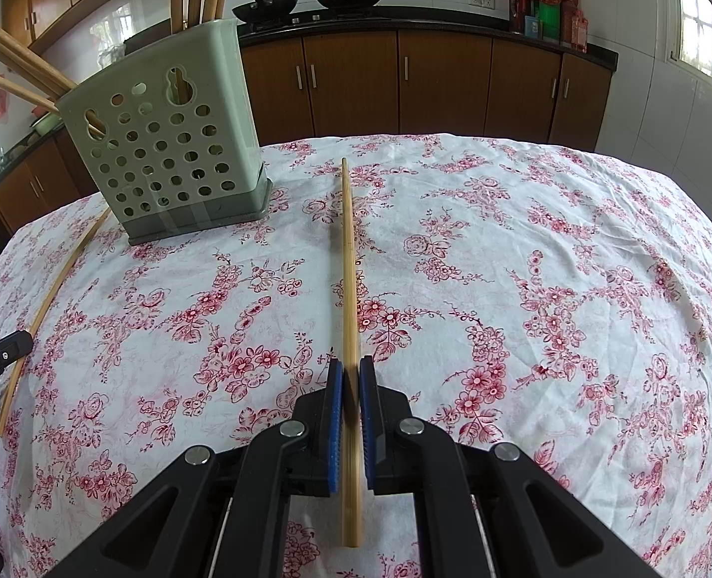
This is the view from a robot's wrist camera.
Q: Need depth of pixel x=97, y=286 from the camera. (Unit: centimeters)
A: 17.9 cm or so.
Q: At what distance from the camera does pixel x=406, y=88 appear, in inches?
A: It's roughly 42.9 in from the lens.
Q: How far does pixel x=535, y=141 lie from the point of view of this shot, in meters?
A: Depth: 1.239 m.
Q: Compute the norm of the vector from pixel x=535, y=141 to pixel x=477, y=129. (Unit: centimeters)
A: Estimated: 33.7 cm.
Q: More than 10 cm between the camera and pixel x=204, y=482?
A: No
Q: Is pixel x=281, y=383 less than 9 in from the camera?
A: Yes
